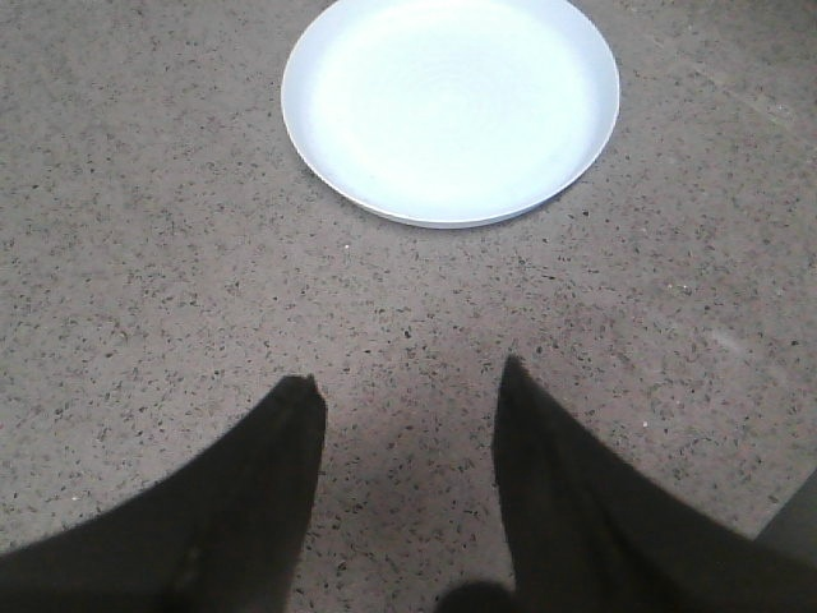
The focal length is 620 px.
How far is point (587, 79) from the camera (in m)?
0.355
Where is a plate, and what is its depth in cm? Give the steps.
Location: (447, 114)
Endpoints: (284, 113), (617, 113)
Apparent size = 617 - 284 = 333 px
Actual size ≈ 17.8 cm
Distance = focal length · actual size / apparent size = 620 · 17.8 / 333 = 33.1 cm
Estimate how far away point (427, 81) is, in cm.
36.7
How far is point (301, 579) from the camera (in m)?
0.250
